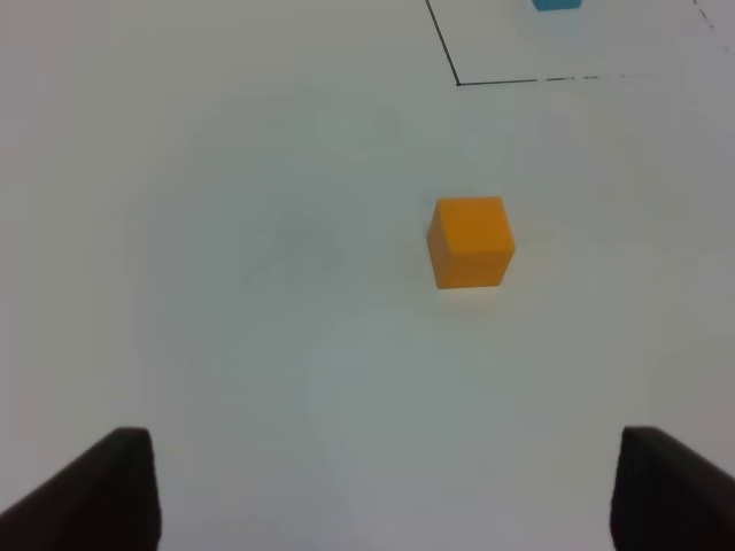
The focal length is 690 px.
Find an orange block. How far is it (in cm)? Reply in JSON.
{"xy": [471, 238], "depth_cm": 37.9}
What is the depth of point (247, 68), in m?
0.49
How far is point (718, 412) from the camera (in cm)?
37.0
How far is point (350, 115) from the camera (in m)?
0.47
